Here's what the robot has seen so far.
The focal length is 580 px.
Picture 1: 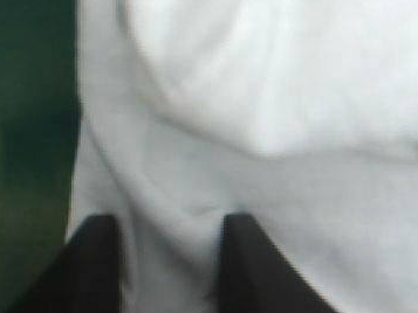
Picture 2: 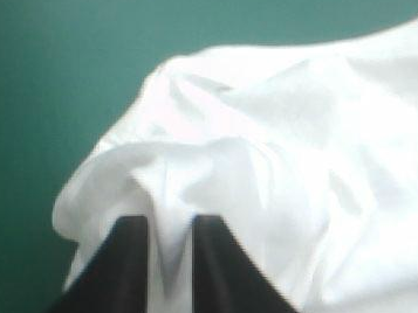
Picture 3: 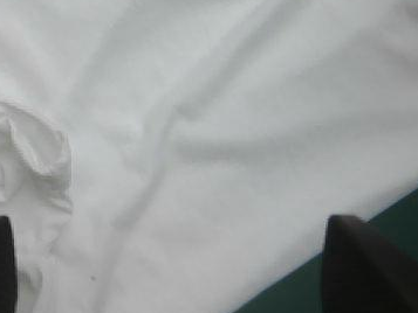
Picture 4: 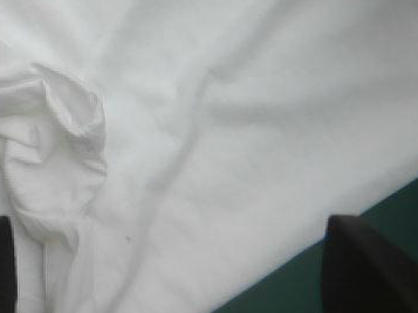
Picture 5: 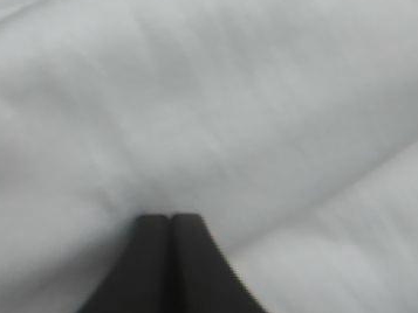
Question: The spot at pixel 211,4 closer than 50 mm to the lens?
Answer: No.

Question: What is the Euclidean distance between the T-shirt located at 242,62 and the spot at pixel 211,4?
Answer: Approximately 14 mm.

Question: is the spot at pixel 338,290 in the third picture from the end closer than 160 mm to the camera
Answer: Yes.

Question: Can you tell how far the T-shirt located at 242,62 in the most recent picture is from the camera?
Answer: Approximately 118 mm.

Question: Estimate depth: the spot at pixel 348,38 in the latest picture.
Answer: Approximately 123 mm.

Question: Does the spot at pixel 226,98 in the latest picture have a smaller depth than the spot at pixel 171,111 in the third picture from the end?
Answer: Yes.

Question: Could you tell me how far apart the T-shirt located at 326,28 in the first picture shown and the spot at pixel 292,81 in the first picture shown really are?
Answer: Approximately 13 mm.

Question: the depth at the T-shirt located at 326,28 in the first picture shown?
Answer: Approximately 119 mm.

